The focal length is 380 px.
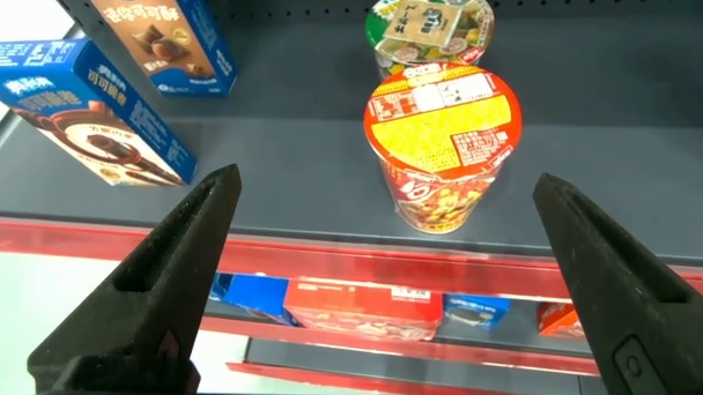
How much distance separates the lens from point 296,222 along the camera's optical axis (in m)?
0.328

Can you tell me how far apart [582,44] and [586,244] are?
1.312 feet

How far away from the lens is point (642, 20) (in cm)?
40.6

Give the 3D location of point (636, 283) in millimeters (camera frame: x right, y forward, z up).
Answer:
(62, 79, -19)

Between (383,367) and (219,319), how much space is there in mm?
518

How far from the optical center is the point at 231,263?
1.136ft

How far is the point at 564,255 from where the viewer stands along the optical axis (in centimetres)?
10.5

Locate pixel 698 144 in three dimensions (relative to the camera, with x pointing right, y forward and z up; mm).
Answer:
(301, 317, 46)

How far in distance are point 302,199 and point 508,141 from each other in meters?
0.186

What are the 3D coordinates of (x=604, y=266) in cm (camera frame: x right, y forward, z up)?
(6.0, 8.7, -1.6)

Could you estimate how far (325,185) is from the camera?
1.134ft

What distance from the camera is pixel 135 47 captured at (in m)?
0.384

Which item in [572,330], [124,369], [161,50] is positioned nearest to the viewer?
[124,369]

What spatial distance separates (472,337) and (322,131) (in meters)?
0.487

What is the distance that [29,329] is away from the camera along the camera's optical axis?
129.3cm

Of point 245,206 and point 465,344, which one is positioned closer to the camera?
point 245,206

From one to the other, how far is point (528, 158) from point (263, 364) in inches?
40.05

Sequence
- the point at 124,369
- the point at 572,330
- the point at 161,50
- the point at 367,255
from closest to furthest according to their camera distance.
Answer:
the point at 124,369, the point at 367,255, the point at 161,50, the point at 572,330

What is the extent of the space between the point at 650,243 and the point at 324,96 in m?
0.320

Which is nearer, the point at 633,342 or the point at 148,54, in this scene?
the point at 633,342

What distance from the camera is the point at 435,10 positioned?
29.3cm

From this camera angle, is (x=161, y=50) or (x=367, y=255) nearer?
(x=367, y=255)

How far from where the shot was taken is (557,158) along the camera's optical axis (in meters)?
0.328
